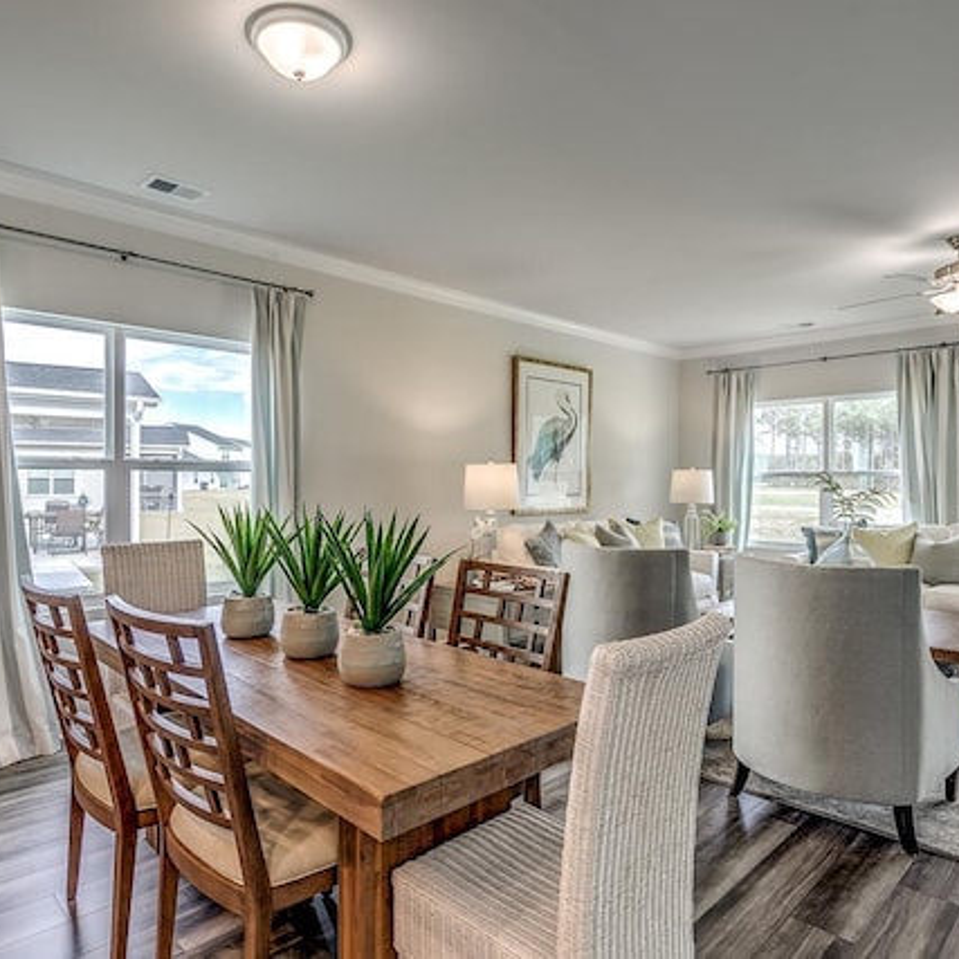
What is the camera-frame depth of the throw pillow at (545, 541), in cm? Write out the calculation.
Opposite edges: (547, 520), (547, 567)
Actual span across the line of sight ≈ 32.5 cm
Span in pixels = 567 - 520 = 47 px
Focal length ≈ 700 px
Distance = focal length · actual span / span in pixels = 700 · 32.5 / 47 = 484.0 cm
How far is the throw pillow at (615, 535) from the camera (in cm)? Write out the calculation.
Opposite edges: (596, 539), (636, 540)
Actual span across the line of sight ≈ 29.1 cm
Span in pixels = √((636 - 596)² + (540 - 539)²) = 40 px
Distance = focal length · actual span / span in pixels = 700 · 29.1 / 40 = 509.2 cm
